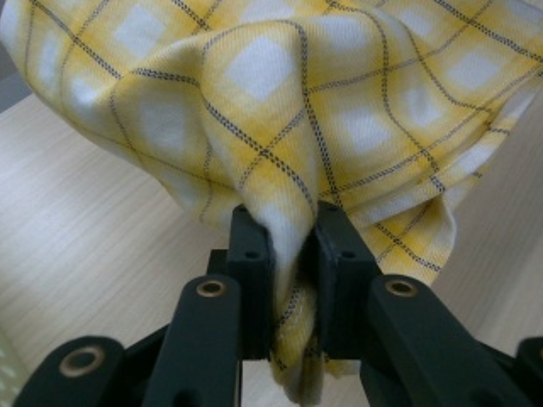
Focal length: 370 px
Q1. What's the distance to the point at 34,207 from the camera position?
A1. 26.8 cm

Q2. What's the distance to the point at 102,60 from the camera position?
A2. 10.9 cm

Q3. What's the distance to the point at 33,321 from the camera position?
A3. 20.4 cm

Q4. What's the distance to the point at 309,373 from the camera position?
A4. 8.9 cm

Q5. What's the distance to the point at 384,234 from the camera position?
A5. 12.5 cm

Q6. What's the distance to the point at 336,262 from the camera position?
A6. 7.6 cm

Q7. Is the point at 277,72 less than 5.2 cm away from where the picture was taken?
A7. No

